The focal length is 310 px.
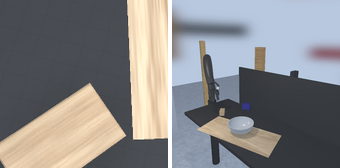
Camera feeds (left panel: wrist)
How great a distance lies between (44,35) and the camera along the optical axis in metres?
0.259

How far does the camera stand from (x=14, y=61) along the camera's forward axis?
256mm

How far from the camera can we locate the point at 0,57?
0.845 feet

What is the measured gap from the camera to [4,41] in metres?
0.260

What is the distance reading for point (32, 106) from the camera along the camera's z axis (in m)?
0.249

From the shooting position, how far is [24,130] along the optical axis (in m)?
0.205

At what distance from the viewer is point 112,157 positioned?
239 mm

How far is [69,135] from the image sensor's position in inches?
7.98
